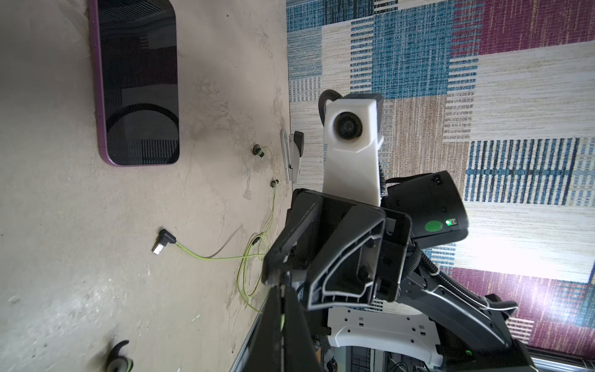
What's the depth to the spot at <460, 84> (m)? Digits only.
0.517

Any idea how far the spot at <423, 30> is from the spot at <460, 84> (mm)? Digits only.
158

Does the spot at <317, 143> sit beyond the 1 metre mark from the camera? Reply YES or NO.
NO

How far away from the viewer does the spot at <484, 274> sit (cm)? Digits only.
57.5

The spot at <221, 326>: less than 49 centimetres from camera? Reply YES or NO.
YES

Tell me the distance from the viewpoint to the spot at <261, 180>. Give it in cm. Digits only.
42.7

